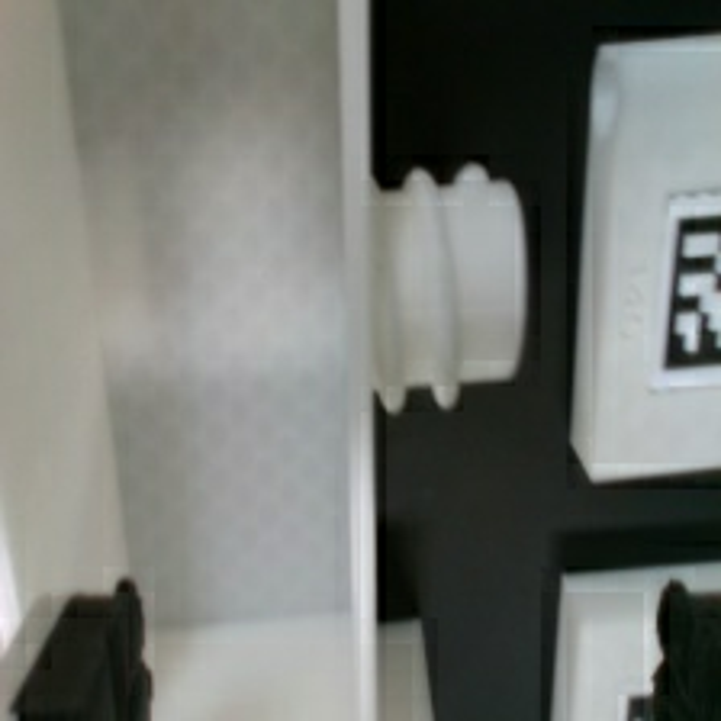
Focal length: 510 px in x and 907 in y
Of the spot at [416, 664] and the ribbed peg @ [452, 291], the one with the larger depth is the spot at [416, 664].
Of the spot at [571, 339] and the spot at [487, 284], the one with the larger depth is the spot at [571, 339].
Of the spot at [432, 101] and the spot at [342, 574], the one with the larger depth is the spot at [342, 574].
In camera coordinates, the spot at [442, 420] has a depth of 13.2 centimetres.
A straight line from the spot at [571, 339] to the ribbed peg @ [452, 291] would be 5.7 centimetres long.
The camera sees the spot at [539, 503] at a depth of 13.8 centimetres.
